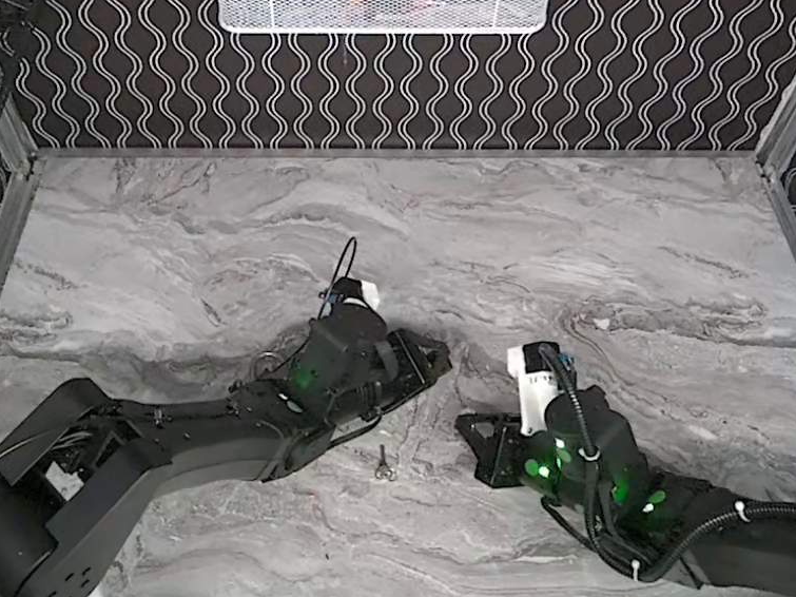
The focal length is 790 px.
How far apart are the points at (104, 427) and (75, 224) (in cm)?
69.3
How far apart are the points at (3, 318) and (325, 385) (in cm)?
55.4
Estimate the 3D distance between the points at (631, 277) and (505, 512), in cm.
38.7
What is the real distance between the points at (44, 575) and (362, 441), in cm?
51.3
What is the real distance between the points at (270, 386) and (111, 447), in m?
0.226
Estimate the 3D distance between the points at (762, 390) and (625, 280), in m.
0.216
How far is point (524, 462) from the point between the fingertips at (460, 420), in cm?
11.8
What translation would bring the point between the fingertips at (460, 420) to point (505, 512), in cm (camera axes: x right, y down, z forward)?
5.4, 10.8, 2.0
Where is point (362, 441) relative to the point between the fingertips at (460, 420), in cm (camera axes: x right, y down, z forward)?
-10.7, 4.1, 6.7
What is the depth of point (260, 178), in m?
1.205
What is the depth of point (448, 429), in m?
0.943
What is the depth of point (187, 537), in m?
0.867
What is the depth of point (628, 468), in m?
0.672
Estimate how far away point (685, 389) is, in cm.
98.2
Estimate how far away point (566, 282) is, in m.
1.086
